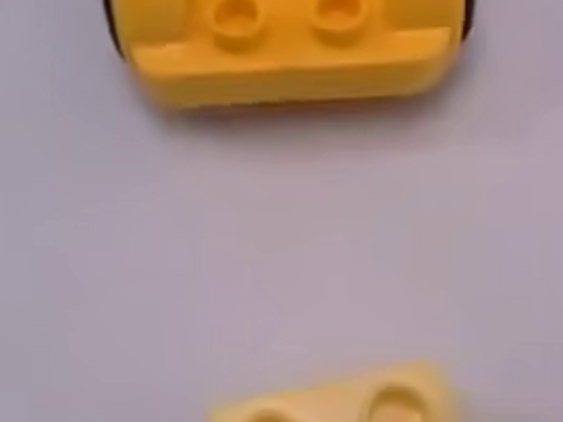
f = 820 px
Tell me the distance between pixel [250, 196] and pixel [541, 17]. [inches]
Close to 2.6 inches.
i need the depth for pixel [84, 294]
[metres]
It's 0.135 metres away.
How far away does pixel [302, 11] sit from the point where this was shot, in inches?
Close to 5.2 inches.
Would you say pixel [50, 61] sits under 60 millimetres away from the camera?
nope
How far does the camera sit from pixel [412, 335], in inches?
I'd estimate 5.0 inches.
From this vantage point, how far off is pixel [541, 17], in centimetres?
About 15.2 centimetres.
